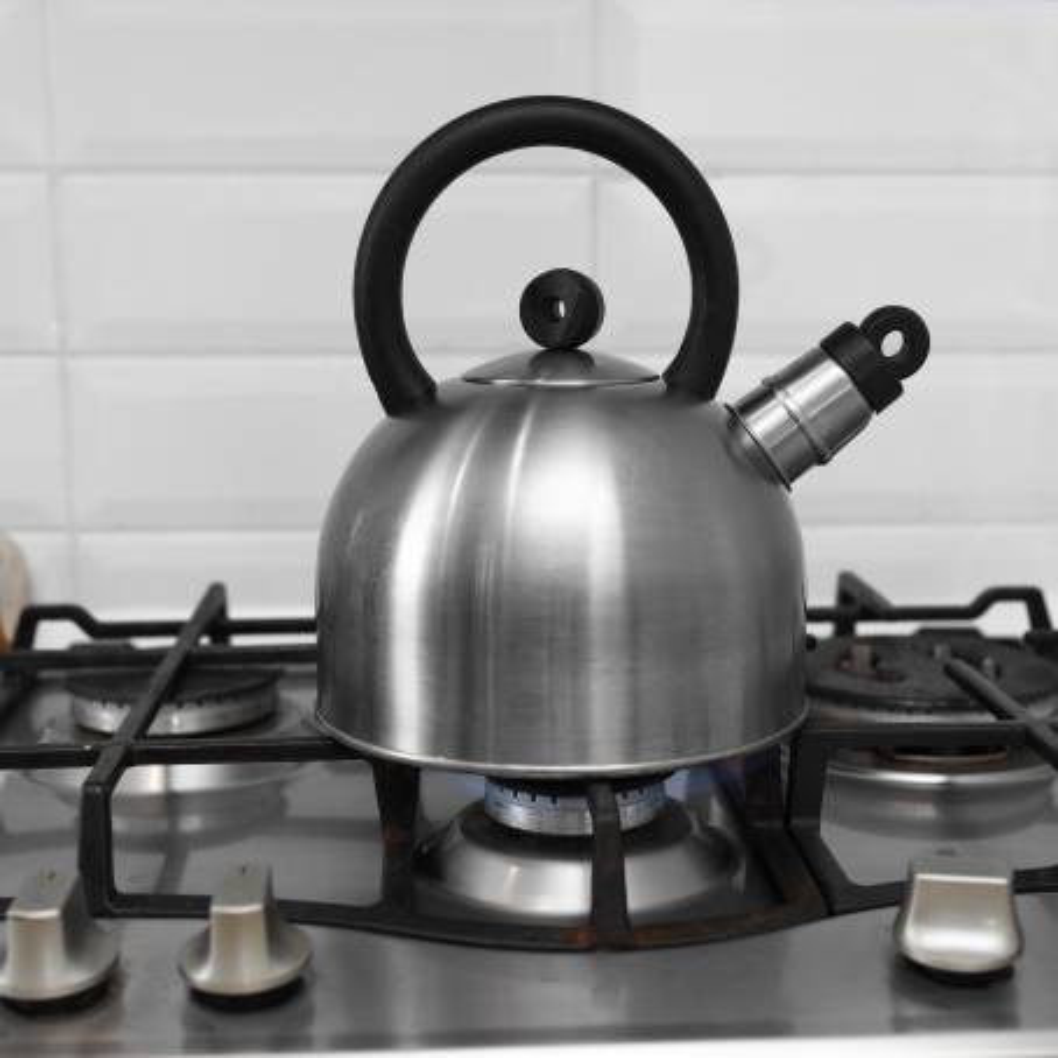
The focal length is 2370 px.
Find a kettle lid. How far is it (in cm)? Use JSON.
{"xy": [560, 369], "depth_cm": 98.1}
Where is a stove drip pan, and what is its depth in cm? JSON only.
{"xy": [567, 865], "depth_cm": 93.6}
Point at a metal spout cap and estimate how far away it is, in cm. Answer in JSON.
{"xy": [830, 392], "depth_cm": 97.4}
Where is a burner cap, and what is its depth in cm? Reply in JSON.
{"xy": [182, 700], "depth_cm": 110.4}
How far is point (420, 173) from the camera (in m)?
0.949
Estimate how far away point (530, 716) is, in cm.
91.6
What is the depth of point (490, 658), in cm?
91.9
